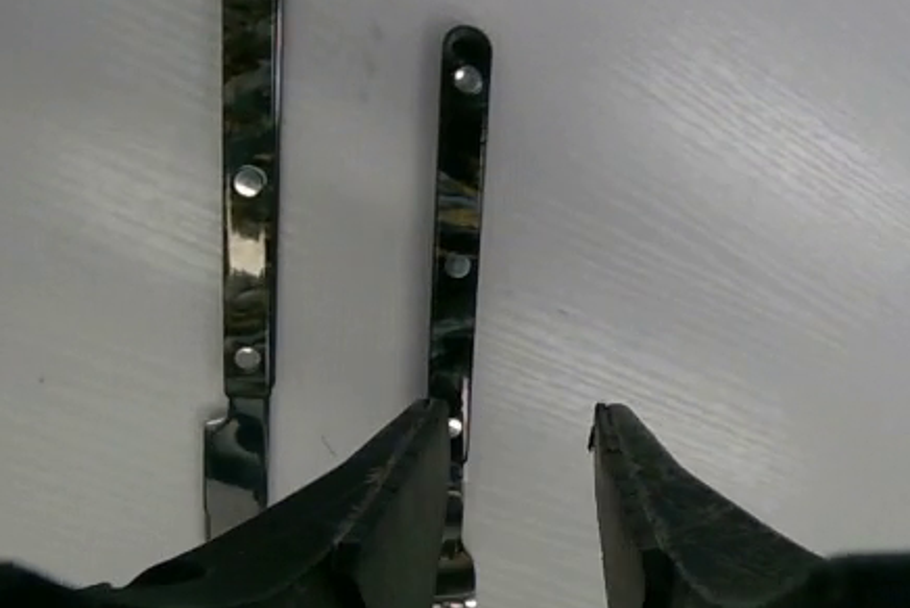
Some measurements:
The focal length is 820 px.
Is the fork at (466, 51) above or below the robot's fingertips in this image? above
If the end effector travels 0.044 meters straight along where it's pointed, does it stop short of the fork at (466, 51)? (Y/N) Y
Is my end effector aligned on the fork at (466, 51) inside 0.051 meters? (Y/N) Y
